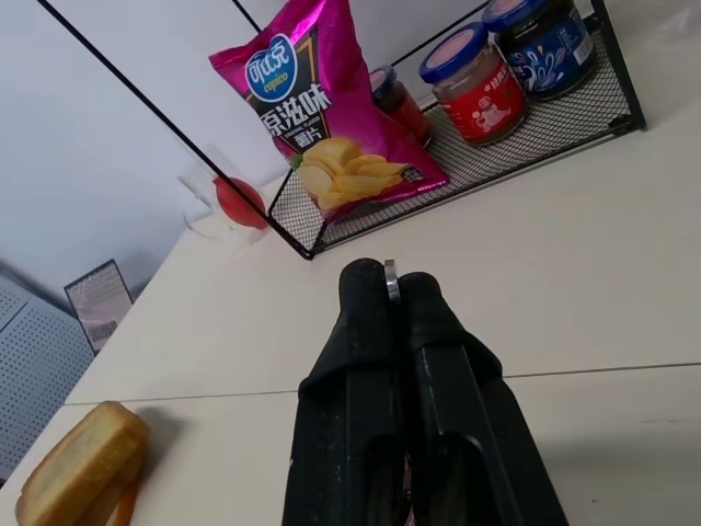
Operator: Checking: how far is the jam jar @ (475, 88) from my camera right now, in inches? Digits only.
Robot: 13.5
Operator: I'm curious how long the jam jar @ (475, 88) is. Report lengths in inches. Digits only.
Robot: 3.8
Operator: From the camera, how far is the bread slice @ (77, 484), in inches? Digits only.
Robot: 13.6
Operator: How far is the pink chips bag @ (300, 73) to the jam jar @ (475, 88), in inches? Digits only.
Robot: 5.6
